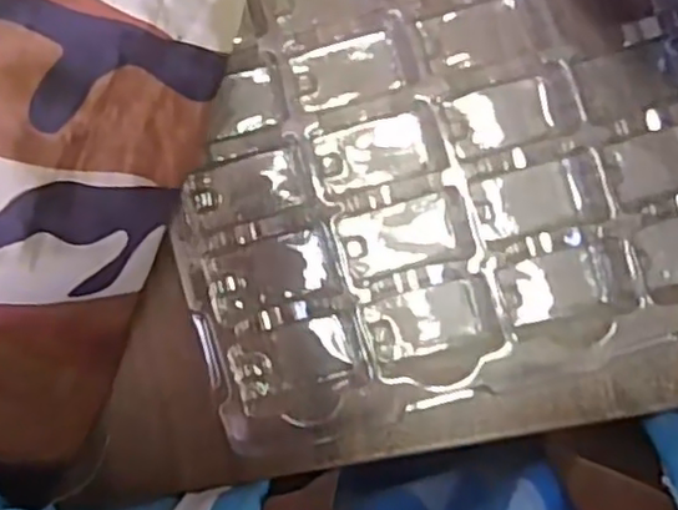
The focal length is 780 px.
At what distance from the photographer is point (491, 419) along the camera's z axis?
0.950ft

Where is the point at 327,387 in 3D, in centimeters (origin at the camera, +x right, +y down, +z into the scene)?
(-0.6, 4.4, 28.1)

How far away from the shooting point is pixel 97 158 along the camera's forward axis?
211 mm

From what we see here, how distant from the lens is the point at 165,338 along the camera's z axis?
11.14 inches

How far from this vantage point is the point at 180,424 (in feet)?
0.931

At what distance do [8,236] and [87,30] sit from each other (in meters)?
0.059

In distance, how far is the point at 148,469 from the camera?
0.920 ft

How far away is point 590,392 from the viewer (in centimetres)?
29.3

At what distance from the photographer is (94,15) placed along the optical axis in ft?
0.626

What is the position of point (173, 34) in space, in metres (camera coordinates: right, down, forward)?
(-0.047, -0.063, 0.213)

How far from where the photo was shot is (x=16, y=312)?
21.5 centimetres

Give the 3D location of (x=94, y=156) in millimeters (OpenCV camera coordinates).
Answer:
(-69, -27, 211)

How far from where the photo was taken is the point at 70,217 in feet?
0.690
